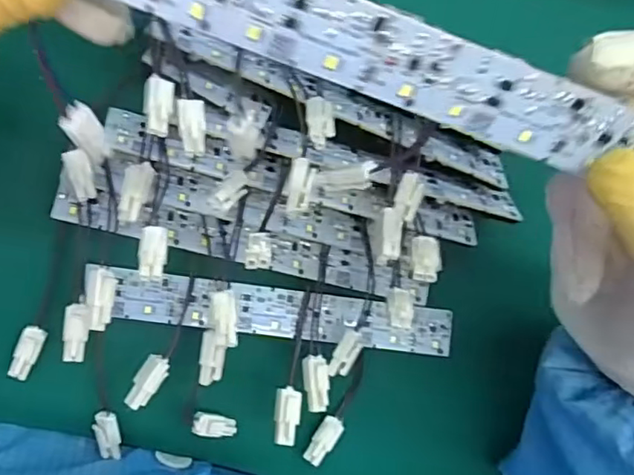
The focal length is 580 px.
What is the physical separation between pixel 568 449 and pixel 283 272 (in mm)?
148

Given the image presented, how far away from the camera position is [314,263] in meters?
0.298

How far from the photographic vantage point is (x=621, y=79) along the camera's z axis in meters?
0.183

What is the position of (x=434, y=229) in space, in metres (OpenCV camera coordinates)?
(0.056, -0.005, 0.309)

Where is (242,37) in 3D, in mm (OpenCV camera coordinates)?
(-21, -56, 159)

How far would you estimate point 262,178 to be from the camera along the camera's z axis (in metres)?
0.279

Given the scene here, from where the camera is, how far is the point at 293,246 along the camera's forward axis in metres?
0.296

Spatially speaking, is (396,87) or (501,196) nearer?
(396,87)

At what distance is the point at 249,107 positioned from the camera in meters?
0.272

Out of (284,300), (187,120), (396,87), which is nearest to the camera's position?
(396,87)

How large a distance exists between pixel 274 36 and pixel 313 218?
5.53 inches

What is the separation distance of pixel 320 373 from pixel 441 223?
0.098m

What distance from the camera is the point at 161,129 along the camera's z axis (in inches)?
8.80

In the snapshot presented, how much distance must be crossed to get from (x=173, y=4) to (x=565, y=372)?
232mm

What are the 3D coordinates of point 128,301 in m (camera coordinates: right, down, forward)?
(-0.092, 0.031, 0.272)

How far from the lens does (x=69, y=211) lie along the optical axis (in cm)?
25.6

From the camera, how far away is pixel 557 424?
29.0 cm

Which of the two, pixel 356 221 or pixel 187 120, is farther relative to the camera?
pixel 356 221

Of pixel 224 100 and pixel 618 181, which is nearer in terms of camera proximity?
pixel 618 181

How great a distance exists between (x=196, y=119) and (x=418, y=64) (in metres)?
0.095

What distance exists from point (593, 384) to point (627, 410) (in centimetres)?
1.8

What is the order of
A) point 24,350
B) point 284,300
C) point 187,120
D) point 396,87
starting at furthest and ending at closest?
point 284,300 > point 24,350 > point 187,120 > point 396,87

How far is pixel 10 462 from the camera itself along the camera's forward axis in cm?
25.2
